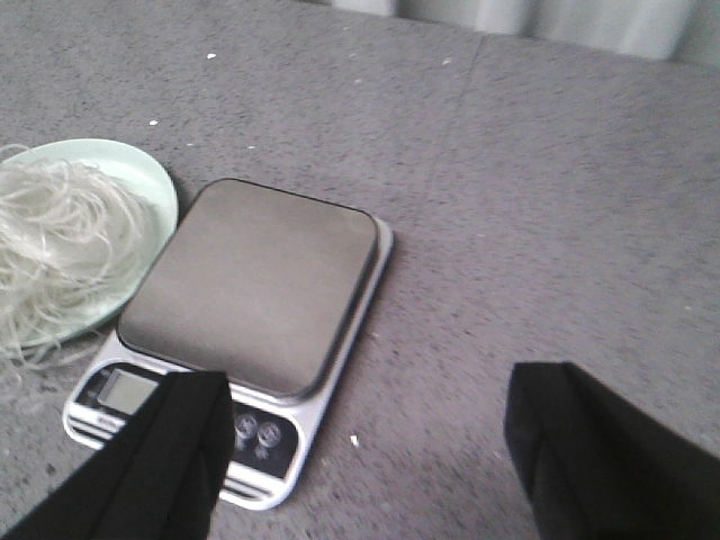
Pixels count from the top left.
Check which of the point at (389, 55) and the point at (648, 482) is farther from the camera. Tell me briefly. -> The more distant is the point at (389, 55).
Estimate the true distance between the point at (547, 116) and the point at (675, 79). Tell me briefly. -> Best guess: 12.8 centimetres.
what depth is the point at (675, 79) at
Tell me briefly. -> Approximately 50.4 centimetres.
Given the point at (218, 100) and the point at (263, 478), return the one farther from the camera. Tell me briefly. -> The point at (218, 100) sits farther back.
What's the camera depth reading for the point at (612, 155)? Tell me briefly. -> The depth is 45.7 centimetres.
